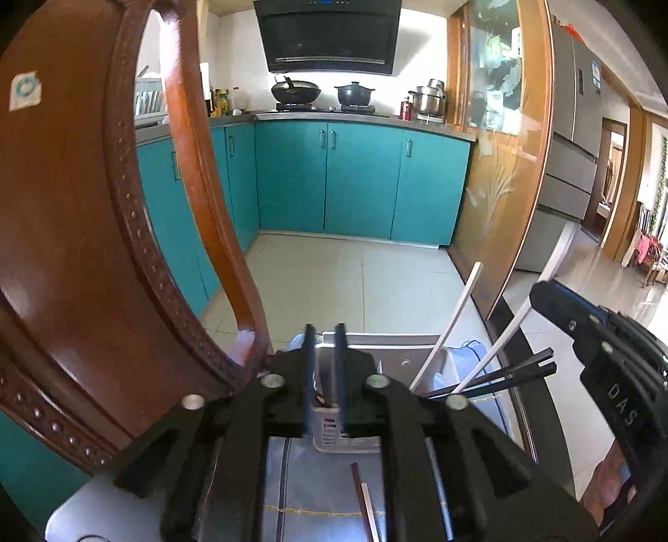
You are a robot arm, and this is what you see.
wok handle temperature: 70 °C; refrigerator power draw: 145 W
What's the depth to the spot at 304,104? Roughly is fine.

1.4 meters.

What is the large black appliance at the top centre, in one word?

Hood

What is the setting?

It is a home kitchen with a pale tiled floor.

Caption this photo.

A gripper reaches toward a basket and some sticks in a home kitchen with teal cabinets.

So how far is the spot at 323,184 from the white slotted utensil holder at 332,434? Roughly is fine.

1.4 meters.

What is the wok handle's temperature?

The wok handle's temperature is 70 °C.

What depth would a depth sensor at the camera report for the spot at 335,269? Roughly is fine.

1.4 meters.

The spot at 315,488 and the spot at 323,184: which one is nearer to the camera?

The spot at 315,488.

